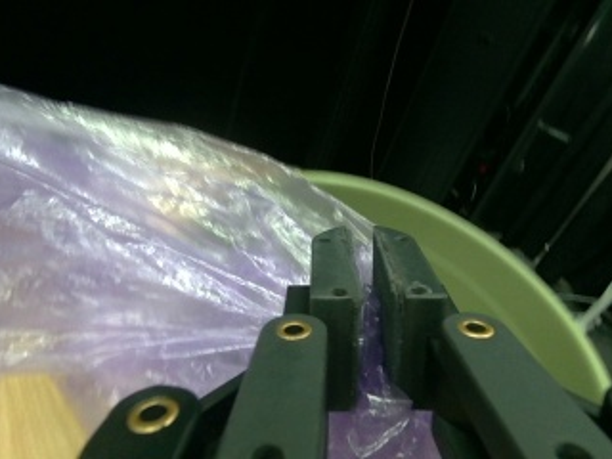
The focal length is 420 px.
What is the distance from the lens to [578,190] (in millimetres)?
1787

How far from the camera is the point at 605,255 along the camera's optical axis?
1.72m

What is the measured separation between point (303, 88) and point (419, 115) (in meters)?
0.42

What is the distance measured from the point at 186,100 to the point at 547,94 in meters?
1.17

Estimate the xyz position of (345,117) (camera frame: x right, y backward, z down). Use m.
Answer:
(0.144, -1.509, -0.407)

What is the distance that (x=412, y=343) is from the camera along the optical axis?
0.08 metres

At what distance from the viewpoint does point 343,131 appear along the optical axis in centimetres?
154.5

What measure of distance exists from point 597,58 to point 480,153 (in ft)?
1.62

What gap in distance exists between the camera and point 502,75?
1.32m

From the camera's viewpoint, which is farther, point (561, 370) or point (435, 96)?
point (435, 96)

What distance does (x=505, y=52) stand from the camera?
1.29 meters

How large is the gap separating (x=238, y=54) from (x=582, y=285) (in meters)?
1.72

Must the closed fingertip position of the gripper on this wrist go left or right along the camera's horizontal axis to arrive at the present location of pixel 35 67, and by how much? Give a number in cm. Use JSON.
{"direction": "left", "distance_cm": 74.6}

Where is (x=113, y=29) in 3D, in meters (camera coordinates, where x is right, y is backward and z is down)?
(-0.536, -1.180, -0.559)

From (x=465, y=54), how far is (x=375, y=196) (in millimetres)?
1273

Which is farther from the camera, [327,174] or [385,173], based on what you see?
[385,173]

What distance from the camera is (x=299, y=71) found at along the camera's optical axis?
1435 millimetres

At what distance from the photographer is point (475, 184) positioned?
5.368 ft

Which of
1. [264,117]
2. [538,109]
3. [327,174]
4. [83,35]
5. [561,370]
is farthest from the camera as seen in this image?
[264,117]

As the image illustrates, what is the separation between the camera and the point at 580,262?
179.6 cm

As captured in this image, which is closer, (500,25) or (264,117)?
(500,25)

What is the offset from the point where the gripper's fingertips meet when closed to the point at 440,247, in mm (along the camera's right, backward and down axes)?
(78, -166, 6)

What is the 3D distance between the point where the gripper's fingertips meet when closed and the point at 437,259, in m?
0.19

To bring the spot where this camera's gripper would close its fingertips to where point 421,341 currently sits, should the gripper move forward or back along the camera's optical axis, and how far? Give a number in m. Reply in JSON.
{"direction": "back", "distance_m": 0.031}

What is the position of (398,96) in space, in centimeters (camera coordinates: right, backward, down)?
(32.7, -144.8, -46.8)

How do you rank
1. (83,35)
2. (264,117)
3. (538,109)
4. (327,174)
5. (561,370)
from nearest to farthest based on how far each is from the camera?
(561,370)
(327,174)
(83,35)
(538,109)
(264,117)

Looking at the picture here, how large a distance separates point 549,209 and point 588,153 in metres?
0.29
